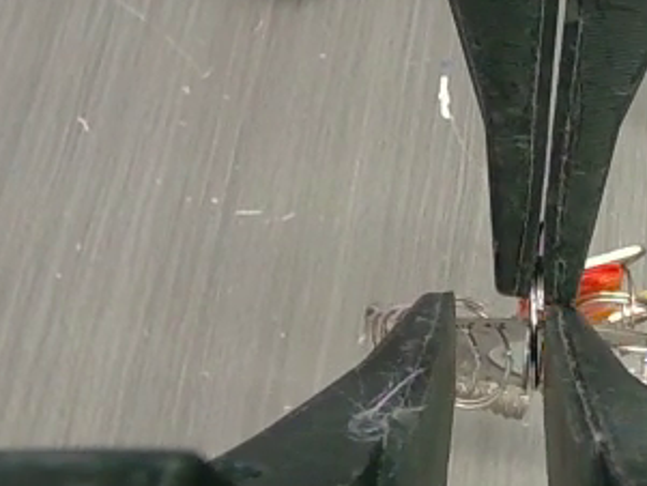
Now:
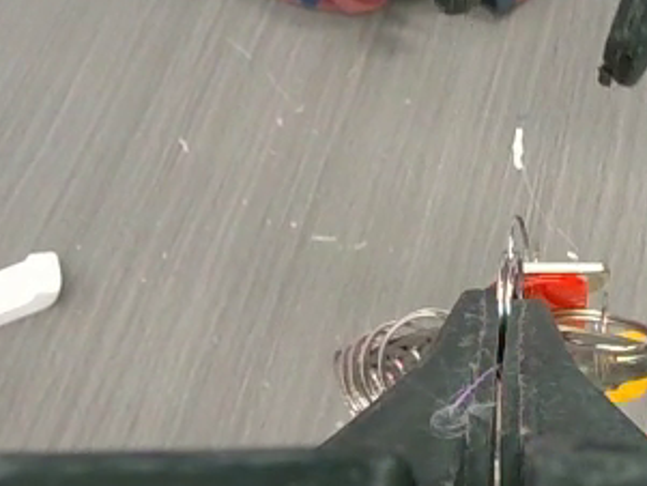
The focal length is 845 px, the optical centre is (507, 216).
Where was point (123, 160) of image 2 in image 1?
[19, 146]
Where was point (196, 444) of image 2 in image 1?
[139, 443]
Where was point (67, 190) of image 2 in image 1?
out of view
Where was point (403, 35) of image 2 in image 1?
out of view
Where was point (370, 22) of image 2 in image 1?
out of view
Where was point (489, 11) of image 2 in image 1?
out of view
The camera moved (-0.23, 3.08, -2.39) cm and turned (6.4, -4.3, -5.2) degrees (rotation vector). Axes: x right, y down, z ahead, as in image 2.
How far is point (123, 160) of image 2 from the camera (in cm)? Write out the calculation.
In image 1: (19, 146)
Lens distortion: too large to triangulate
Estimated depth ≈ 61.5 cm
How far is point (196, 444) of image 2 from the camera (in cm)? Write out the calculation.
In image 1: (139, 443)
Lens distortion: small
With the camera's turn undone = (139, 443) rotated by (-6.4, 4.3, 5.2) degrees = (178, 507)
Shift in y = 507 − 444 = 63 px
Pixels from centre = 507 − 216 = 291 px
Depth = (focal length × move down − pixels from centre × move ahead) ÷ shift = (845 × 3.08 − 291 × (-2.39)) ÷ 63 = (2602.6 − (-695.49)) ÷ 63 = 3298.09 ÷ 63 = 52.4 cm
